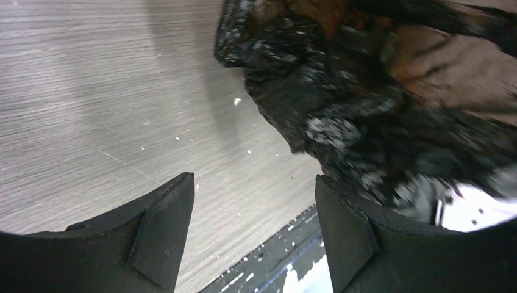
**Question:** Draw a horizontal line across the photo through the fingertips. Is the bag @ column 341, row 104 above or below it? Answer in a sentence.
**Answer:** In the photo, the bag @ column 341, row 104 is above the fingertips.

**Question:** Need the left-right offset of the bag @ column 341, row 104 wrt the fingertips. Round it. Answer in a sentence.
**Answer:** To be in line with the bag @ column 341, row 104, the fingertips should slide 0.06m to the right.

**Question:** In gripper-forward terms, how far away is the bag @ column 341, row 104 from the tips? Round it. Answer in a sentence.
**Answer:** To be level with the bag @ column 341, row 104, the gripper must still advance 0.06m.

